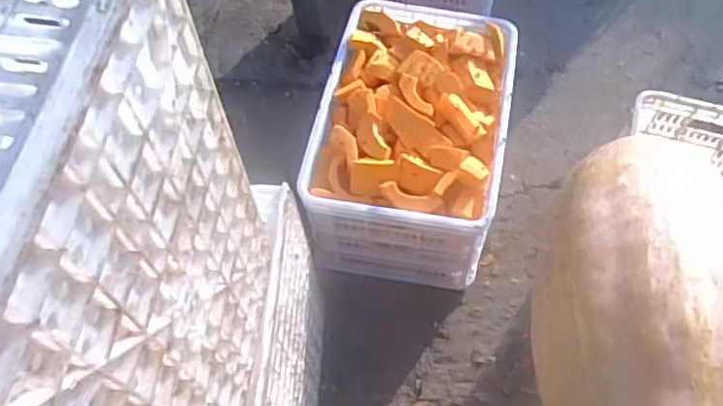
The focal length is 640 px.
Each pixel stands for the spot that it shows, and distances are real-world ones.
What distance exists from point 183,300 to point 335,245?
78.8 centimetres

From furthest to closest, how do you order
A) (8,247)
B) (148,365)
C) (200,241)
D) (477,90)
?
(477,90) > (200,241) > (148,365) > (8,247)

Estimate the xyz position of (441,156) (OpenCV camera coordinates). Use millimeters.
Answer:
(151, -87, 1191)

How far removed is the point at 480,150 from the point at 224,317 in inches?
27.84

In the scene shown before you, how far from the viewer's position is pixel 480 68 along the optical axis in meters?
1.30

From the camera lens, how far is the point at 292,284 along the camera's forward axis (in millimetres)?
966

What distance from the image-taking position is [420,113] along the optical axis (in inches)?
49.75

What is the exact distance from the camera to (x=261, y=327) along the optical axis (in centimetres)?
80.2

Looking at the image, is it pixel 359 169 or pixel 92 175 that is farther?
pixel 359 169

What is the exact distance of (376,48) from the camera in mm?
1339

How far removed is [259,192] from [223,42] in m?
1.05

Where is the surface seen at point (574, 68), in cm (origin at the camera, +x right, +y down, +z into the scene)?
(58.9, -37.2, 171.3)

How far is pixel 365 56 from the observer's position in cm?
133.1

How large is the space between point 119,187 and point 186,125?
0.376 ft

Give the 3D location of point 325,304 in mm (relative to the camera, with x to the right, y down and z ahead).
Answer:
(-70, 205, 1326)

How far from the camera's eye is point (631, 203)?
1.217ft

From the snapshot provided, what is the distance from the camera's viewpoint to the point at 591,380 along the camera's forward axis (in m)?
0.32

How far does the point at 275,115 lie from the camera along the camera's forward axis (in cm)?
164.6

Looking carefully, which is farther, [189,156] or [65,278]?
[189,156]

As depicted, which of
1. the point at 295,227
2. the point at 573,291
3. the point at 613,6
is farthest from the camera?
the point at 613,6

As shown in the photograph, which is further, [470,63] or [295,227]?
[470,63]

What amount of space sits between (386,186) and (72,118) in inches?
32.50

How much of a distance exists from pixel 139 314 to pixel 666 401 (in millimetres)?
342
